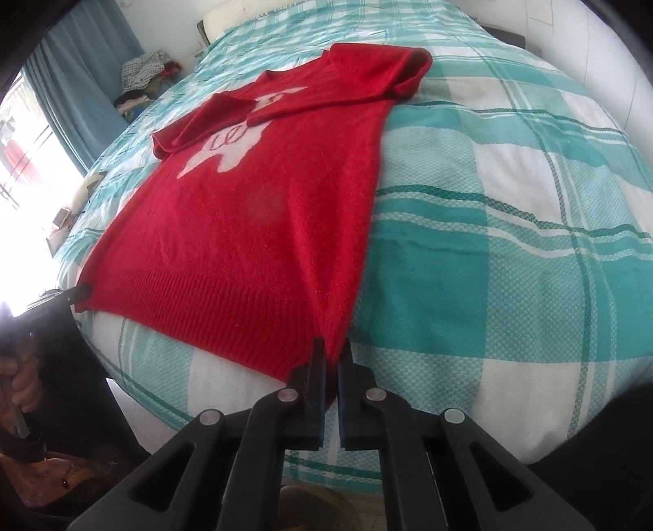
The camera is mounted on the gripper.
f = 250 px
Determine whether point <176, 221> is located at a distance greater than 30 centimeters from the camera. no
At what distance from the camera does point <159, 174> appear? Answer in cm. ~27.8 centimeters
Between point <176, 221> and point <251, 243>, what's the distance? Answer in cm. ~10.2 centimeters
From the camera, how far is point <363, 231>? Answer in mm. ~138 millimeters
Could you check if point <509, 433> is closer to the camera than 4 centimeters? no
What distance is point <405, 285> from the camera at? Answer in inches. ~5.1 inches
